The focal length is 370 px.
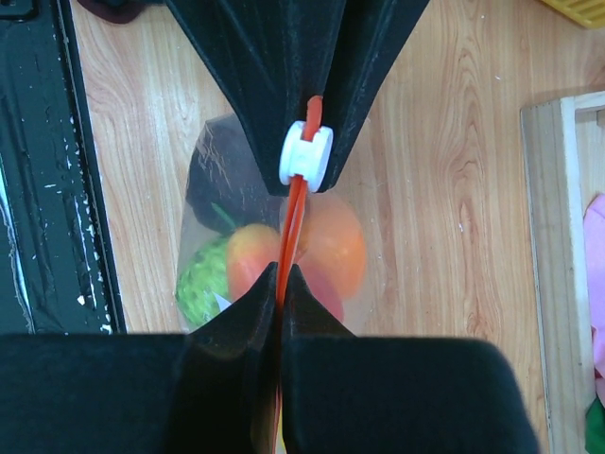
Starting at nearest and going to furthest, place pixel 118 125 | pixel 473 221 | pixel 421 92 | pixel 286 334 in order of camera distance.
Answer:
pixel 286 334 < pixel 118 125 < pixel 421 92 < pixel 473 221

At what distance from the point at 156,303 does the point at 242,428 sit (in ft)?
1.030

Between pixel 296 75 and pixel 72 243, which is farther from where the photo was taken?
pixel 72 243

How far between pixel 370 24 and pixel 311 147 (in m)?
0.032

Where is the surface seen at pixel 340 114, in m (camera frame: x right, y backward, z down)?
(0.011, -0.103, -0.031)

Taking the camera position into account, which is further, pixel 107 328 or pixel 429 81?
pixel 429 81

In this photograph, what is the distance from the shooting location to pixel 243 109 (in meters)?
0.103

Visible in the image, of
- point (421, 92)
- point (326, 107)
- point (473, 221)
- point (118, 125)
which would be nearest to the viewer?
point (326, 107)

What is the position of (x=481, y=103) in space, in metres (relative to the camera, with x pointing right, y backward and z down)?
(0.195, -0.391, -0.130)

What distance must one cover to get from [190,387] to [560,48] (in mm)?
519

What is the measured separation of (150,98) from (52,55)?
8.5 cm

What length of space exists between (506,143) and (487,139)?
24 millimetres

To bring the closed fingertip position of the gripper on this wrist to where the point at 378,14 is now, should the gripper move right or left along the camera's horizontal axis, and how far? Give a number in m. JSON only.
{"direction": "right", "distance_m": 0.025}

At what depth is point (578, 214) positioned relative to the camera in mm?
363

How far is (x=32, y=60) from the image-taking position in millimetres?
308

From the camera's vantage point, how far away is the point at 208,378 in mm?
42

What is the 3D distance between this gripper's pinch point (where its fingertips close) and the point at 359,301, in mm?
252

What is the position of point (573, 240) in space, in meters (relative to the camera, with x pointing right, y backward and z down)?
(0.275, -0.365, 0.016)

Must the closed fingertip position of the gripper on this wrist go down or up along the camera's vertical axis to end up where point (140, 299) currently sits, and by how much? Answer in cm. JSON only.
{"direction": "down", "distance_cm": 5.0}

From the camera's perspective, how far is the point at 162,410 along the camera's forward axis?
0.098 ft

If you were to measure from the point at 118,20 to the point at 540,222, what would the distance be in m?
0.463

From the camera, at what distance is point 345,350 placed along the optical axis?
0.033 metres

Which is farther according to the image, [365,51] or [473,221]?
[473,221]

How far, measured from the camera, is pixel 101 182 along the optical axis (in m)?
0.327

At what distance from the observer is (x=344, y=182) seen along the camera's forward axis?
37.0 cm

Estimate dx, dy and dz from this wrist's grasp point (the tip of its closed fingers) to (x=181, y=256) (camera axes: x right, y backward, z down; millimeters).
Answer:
(-103, -191, 10)

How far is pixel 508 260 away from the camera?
0.414 metres
